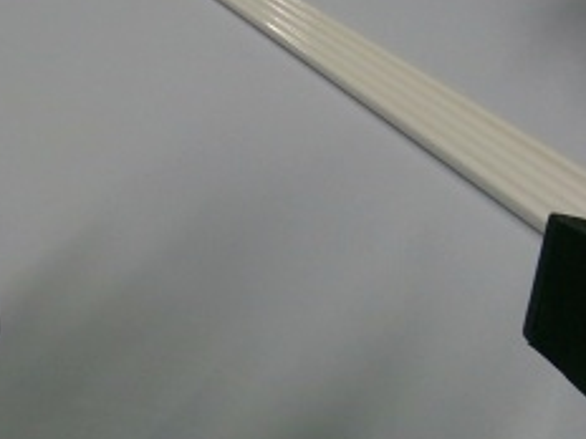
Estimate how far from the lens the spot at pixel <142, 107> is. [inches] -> 7.4 inches
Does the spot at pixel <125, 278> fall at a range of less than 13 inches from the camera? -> Yep
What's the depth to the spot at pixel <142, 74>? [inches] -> 7.7 inches
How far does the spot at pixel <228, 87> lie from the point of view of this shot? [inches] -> 8.0 inches
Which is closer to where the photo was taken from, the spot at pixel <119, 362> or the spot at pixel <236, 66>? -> The spot at pixel <119, 362>
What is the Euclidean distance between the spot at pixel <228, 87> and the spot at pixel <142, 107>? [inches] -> 1.3 inches
